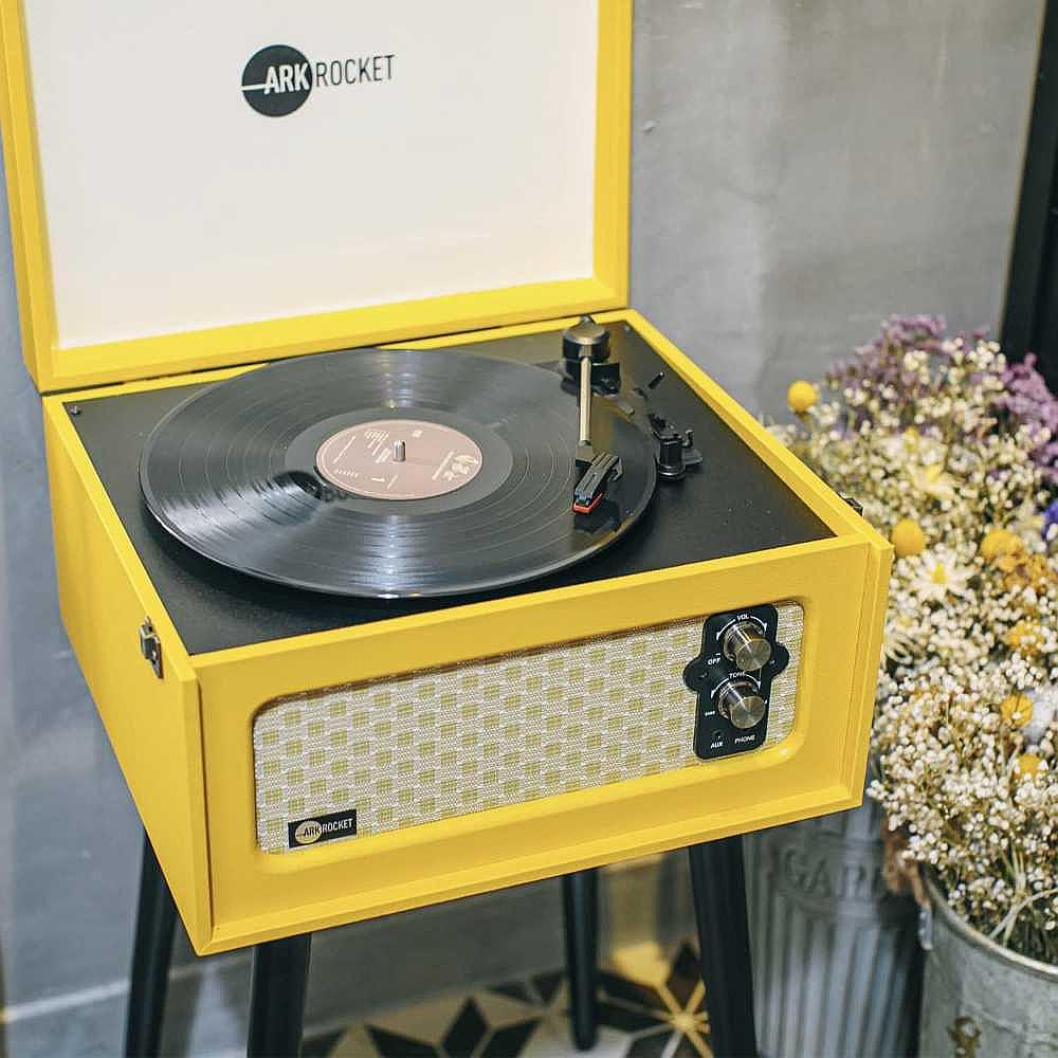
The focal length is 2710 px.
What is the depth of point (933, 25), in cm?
191.1
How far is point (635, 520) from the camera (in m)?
1.529
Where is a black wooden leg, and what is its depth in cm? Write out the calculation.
Location: (583, 952)
Endpoints: (581, 872), (583, 1050)
Size in pixels = √((583 − 581)² + (1050 − 872)²) = 178 px
Real size ≈ 13.8 cm
Distance from the camera = focal length × real size ÷ size in pixels = 2710 × 13.8 ÷ 178 = 210.1 cm
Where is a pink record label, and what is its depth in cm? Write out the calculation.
Location: (399, 459)
Endpoints: (316, 459), (479, 459)
Size in pixels = 479 − 316 = 163 px
Real size ≈ 9.6 cm
Distance from the camera = focal length × real size ÷ size in pixels = 2710 × 9.6 ÷ 163 = 159.6 cm
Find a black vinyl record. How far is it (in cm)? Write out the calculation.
Location: (389, 472)
Endpoints: (140, 472), (652, 476)
Size in pixels = √((652 − 140)² + (476 − 472)²) = 512 px
Real size ≈ 29.9 cm
Distance from the camera = focal length × real size ÷ size in pixels = 2710 × 29.9 ÷ 512 = 158.3 cm
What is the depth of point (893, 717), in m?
1.779
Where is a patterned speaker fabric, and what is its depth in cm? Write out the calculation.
Location: (490, 730)
Endpoints: (257, 781), (799, 662)
Size in pixels = √((799 − 257)² + (781 − 662)²) = 555 px
Real size ≈ 31.1 cm
Distance from the camera = focal length × real size ÷ size in pixels = 2710 × 31.1 ÷ 555 = 151.9 cm
